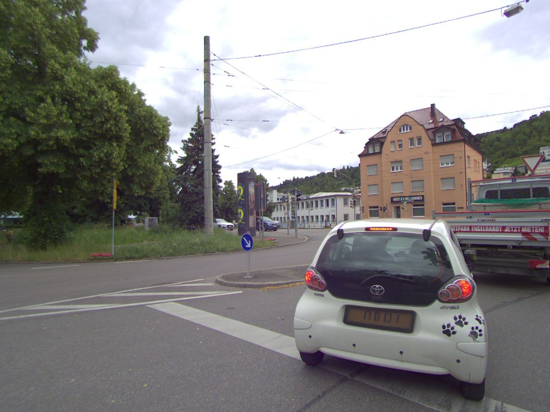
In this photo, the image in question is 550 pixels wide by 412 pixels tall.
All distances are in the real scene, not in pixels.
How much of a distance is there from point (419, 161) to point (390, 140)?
5628mm

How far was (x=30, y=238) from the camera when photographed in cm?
1588

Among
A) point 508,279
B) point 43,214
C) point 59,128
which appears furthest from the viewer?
point 43,214

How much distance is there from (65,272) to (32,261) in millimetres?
5238

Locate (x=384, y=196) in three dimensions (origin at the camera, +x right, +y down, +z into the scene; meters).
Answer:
(17.41, -1.42, 55.23)

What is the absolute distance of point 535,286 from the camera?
6.72 m

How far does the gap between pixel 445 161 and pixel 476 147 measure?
10.8 metres

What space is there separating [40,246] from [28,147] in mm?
4764

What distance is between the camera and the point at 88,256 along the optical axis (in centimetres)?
1457

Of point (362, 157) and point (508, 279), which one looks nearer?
point (508, 279)

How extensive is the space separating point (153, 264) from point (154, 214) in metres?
28.8

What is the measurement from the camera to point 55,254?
574 inches

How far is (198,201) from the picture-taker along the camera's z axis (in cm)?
3079

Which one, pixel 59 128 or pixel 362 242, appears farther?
pixel 59 128

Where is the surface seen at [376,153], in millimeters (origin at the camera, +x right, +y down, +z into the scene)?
(16469, -8287, 56540)

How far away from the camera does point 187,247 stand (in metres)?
16.3

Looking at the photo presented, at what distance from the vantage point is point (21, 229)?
16.0 meters

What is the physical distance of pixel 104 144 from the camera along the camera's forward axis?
15090mm

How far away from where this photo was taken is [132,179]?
1868cm

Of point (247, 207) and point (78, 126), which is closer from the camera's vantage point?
point (78, 126)

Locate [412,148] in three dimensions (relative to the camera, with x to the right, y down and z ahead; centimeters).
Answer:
(2075, -830, 5259)

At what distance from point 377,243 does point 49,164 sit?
14.7 metres

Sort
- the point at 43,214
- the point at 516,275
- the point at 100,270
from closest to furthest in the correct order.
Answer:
the point at 516,275 → the point at 100,270 → the point at 43,214
